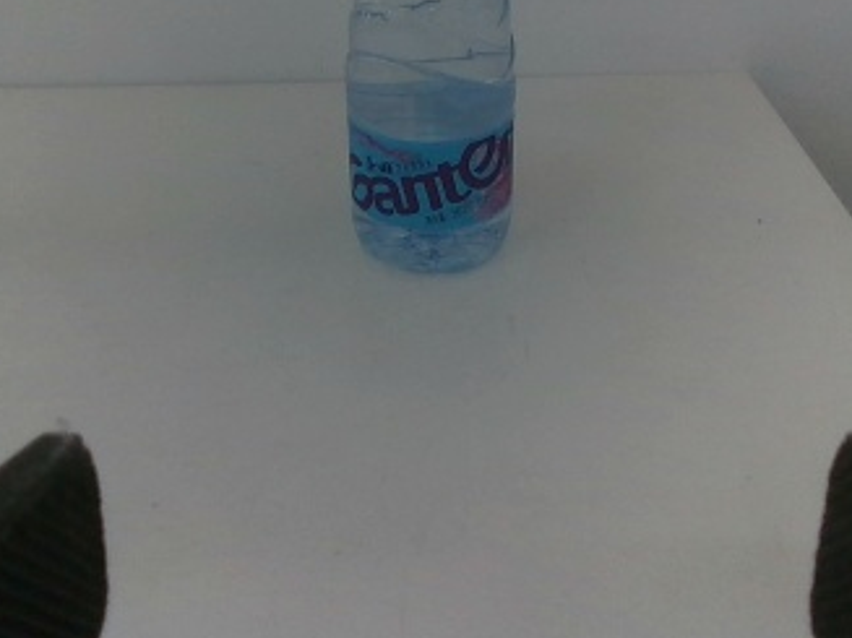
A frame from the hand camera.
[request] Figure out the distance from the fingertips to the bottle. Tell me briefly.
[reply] From the end effector fingertips to the bottle it is 12.2 inches.
